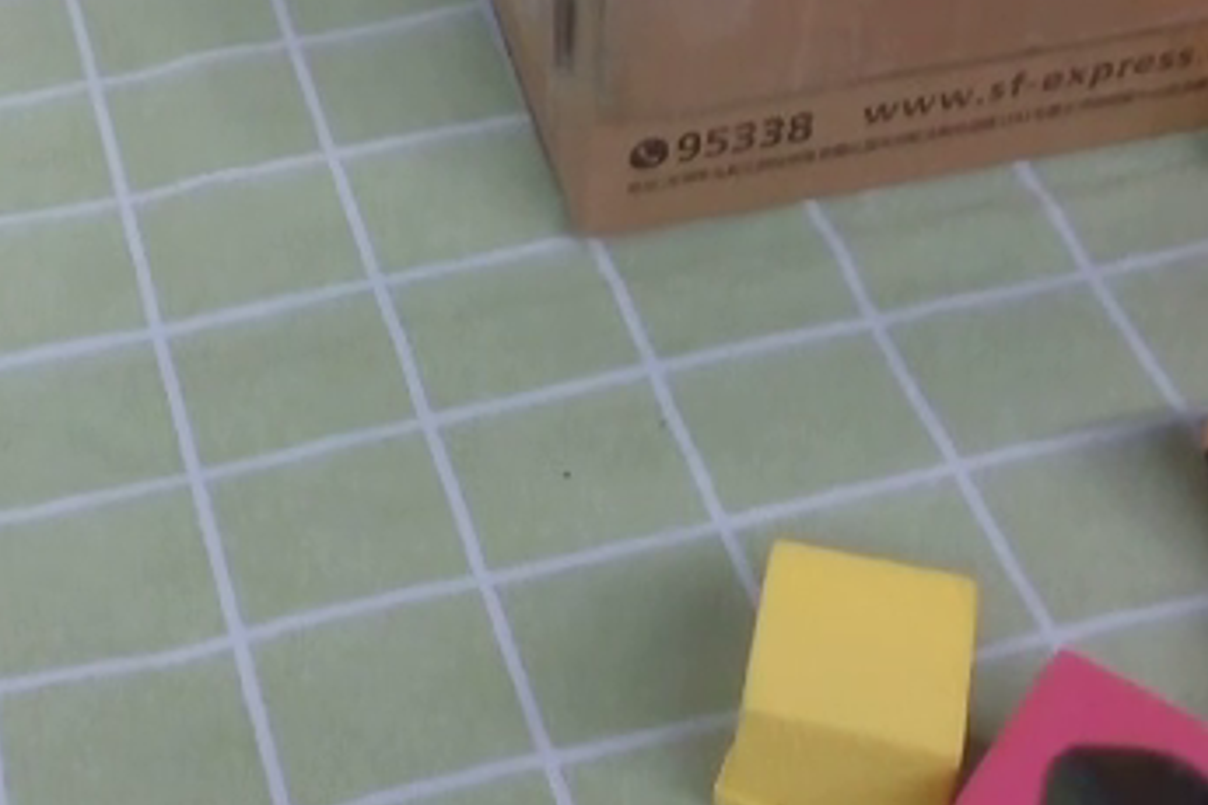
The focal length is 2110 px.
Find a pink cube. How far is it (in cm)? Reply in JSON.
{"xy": [1080, 705], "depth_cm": 35.9}
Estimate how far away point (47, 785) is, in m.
0.398
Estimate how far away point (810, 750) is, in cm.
36.8
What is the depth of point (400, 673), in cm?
41.2
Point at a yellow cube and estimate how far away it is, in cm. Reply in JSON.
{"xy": [845, 754], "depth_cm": 36.4}
